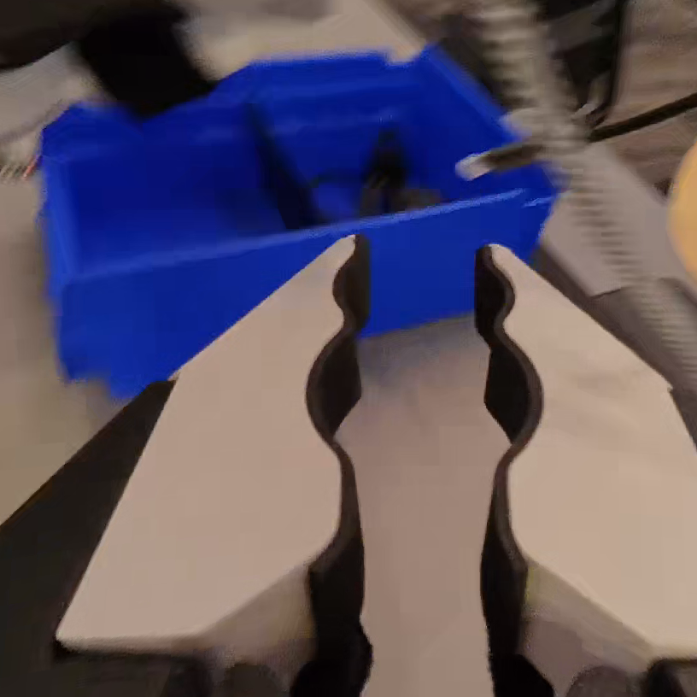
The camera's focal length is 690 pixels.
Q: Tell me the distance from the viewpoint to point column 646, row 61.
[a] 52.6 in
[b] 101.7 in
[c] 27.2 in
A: [b]
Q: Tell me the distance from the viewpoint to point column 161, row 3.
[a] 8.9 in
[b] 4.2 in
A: [b]
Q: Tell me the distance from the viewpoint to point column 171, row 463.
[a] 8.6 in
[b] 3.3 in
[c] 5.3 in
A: [b]
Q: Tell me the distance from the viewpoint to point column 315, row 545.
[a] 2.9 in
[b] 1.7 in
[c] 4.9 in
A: [a]
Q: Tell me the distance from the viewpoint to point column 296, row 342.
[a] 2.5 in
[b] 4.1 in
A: [b]
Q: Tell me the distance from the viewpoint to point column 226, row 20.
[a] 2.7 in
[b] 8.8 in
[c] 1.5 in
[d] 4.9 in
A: [d]
